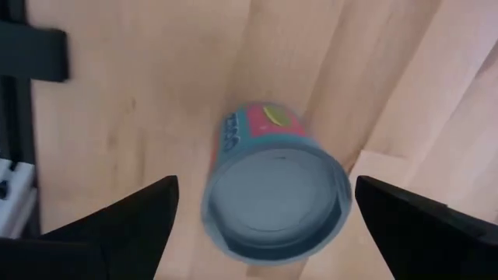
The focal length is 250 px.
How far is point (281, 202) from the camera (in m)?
0.11
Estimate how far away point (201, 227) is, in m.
0.18
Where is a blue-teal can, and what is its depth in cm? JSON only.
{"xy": [274, 180], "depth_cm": 10.6}
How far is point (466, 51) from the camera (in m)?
0.14
